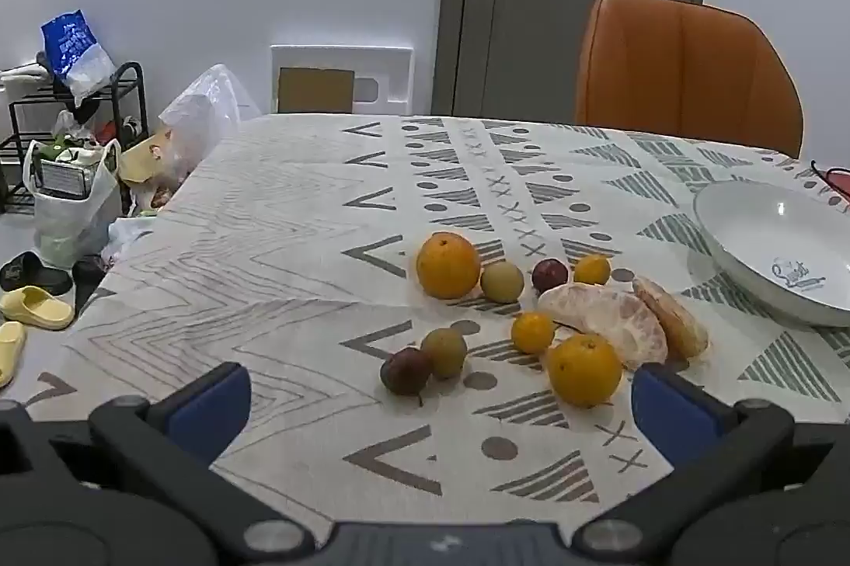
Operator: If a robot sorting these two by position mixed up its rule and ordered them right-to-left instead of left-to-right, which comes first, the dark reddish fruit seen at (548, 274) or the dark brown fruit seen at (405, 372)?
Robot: the dark reddish fruit
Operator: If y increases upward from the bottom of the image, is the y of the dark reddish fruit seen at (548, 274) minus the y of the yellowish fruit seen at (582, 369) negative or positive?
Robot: positive
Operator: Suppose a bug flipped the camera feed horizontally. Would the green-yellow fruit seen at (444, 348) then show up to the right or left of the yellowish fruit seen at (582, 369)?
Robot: right
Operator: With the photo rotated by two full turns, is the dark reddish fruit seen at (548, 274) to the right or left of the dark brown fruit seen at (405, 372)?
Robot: right
